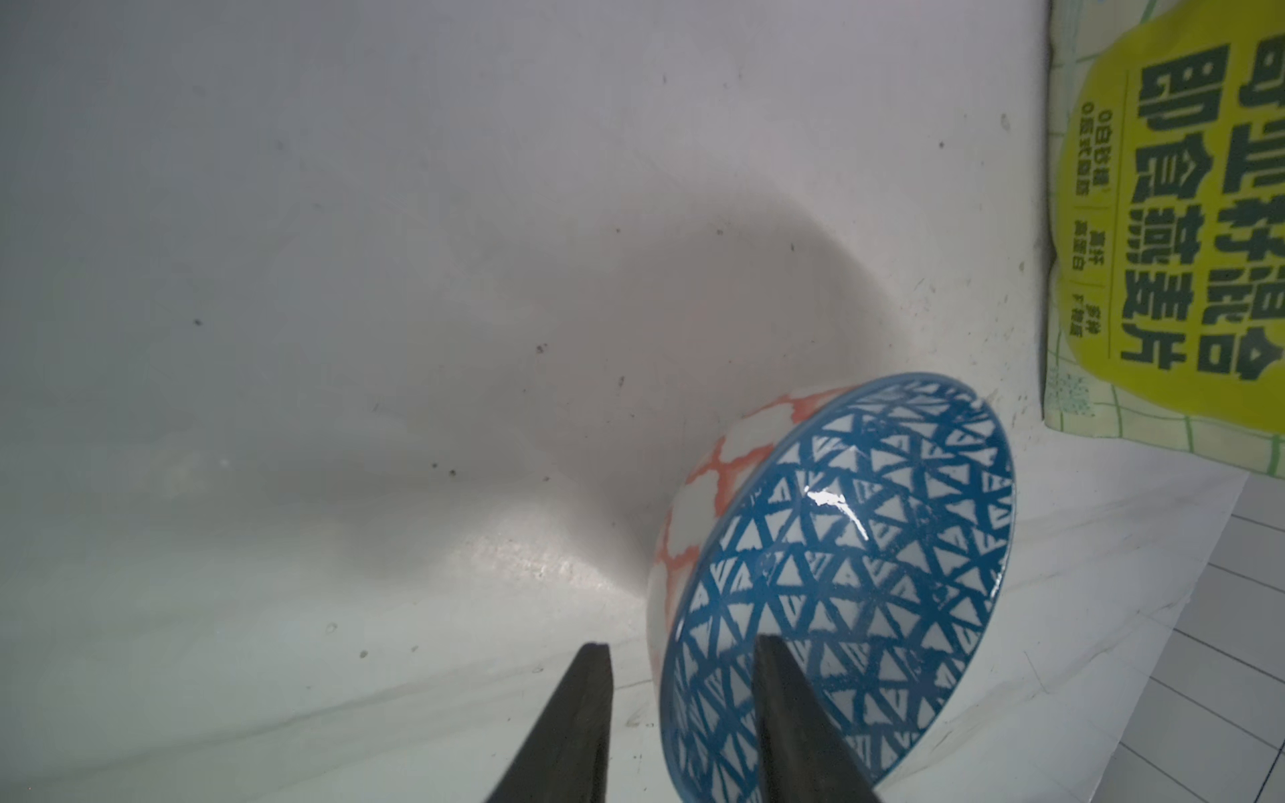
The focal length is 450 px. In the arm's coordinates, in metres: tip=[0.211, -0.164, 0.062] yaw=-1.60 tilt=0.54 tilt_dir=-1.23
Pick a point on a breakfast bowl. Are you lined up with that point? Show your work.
Breakfast bowl: at (834, 557)
Going straight down, the gripper lands at: (657, 655)
Error right in the image ≈ 0.088 m
Error up in the image ≈ -0.021 m (measured in the arm's xy plane; from this camera angle, the point appears above the landing spot)
Image right, in the arm's axes = (cos(yaw), sin(yaw)) = (cos(-1.60), sin(-1.60)) = (-0.029, -1.000)
Image up, in the arm's axes = (-sin(yaw), cos(yaw)) = (1.000, -0.029)
Move = error right × image right + error up × image up = 0.088 × (-0.029, -1.000) + (-0.021) × (1.000, -0.029) = (-0.024, -0.087) m
New position = tip + move = (0.211, -0.164) + (-0.024, -0.087) = (0.187, -0.251) m
Length of the move = √((-0.024)² + (-0.087)²) = 0.090 m
Lined up (within 0.02 m)? 0.090 ≥ 0.02, so no
